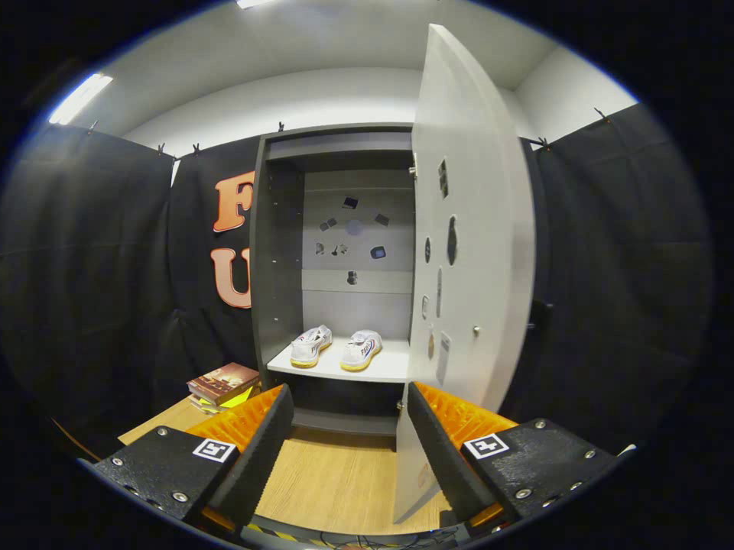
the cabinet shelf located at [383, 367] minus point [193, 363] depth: -47.5 centimeters.
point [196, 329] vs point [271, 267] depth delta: 42.0 centimeters.
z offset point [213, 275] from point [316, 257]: 21.7 centimeters.
